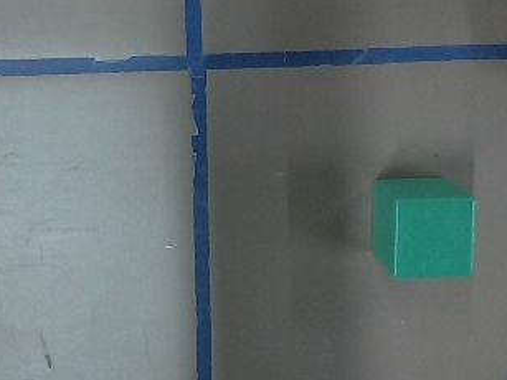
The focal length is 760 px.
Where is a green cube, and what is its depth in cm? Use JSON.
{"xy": [421, 215], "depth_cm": 45.8}
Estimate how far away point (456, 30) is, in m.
0.487
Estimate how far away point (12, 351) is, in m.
0.504
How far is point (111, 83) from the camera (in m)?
0.478
